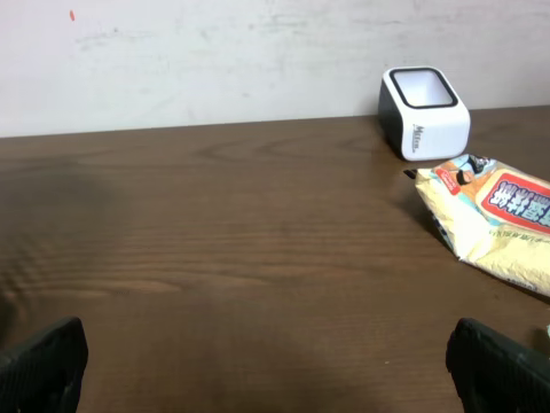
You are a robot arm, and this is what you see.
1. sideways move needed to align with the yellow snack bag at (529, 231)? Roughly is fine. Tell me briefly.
That's 228 mm to the right.
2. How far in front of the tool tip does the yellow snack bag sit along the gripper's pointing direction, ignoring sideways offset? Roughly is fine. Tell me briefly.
205 mm along the approach axis.
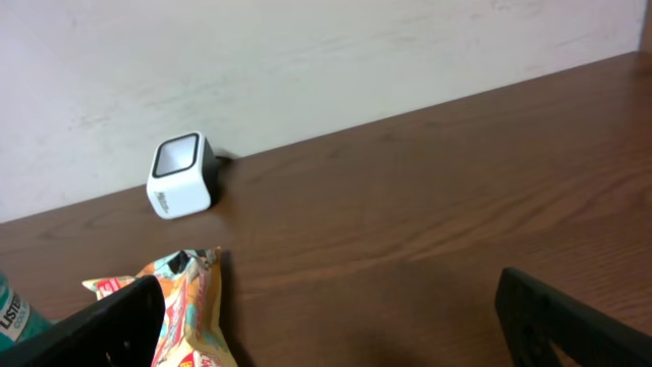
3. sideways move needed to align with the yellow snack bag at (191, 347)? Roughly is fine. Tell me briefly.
That's 89 mm to the left.
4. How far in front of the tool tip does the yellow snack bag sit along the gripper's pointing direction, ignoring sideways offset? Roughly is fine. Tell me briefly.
81 mm along the approach axis.
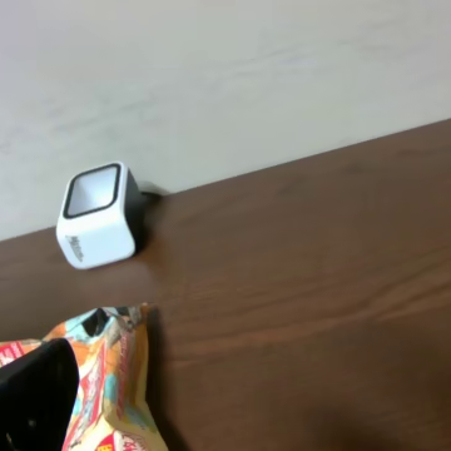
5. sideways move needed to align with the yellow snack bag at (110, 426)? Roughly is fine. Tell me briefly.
That's 91 mm to the left.
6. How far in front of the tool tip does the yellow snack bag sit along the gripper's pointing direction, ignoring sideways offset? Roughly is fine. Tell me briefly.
86 mm along the approach axis.
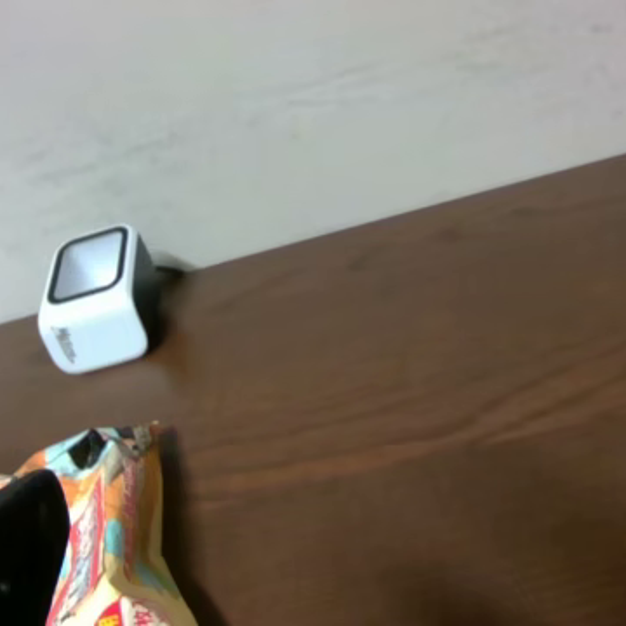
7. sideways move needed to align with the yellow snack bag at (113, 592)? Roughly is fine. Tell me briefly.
That's 91 mm to the left.
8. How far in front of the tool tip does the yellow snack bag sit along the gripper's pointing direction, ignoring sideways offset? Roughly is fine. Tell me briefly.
86 mm along the approach axis.
